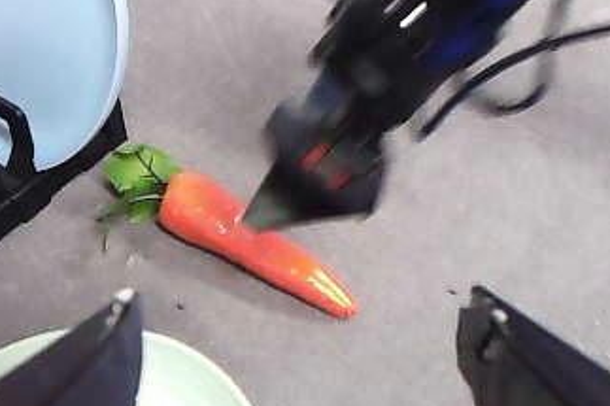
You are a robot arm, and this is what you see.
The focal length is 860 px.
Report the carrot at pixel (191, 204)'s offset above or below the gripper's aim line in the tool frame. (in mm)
down 148
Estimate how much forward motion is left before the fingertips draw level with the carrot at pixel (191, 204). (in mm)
367
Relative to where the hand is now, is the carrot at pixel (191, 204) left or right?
left
